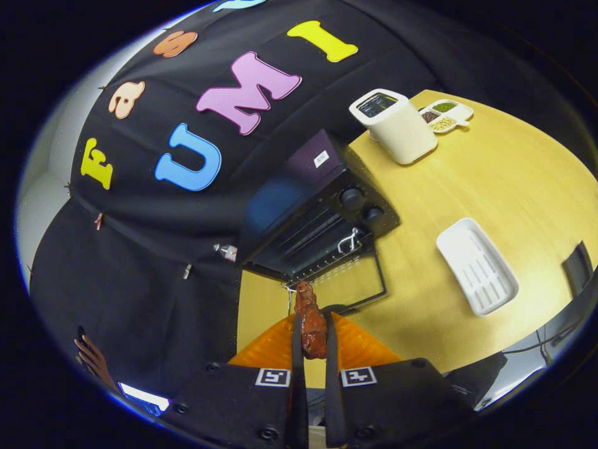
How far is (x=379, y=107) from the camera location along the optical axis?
356mm

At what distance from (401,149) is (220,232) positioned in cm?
92.3

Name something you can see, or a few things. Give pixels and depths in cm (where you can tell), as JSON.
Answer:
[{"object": "black toaster oven", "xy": [314, 209], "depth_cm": 31.8}, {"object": "wire rack", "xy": [321, 252]}, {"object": "wooden table", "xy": [504, 187]}, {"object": "empty white tray", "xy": [476, 265], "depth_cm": 19.3}, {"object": "white toaster", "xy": [395, 124], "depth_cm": 32.8}, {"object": "orange ribbed tray", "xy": [360, 346], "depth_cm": 8.6}]

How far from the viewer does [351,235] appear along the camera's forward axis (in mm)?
386

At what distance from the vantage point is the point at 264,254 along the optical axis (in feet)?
1.591

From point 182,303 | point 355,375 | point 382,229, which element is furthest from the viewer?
point 182,303

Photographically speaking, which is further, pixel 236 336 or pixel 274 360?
pixel 236 336

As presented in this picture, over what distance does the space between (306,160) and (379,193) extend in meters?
0.171

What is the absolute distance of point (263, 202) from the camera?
47.1 cm

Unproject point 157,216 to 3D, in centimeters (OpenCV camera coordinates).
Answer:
(-73.4, -5.5, 87.6)

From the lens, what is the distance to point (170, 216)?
89.3 centimetres

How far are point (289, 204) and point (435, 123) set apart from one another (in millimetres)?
446

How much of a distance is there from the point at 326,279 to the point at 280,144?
62.4 cm

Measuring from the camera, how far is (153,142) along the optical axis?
666 millimetres

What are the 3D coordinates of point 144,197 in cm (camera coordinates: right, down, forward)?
(-81.6, -17.3, 83.5)

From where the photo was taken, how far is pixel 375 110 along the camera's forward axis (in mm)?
362

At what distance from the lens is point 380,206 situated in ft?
1.058

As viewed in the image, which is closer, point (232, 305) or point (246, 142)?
point (246, 142)
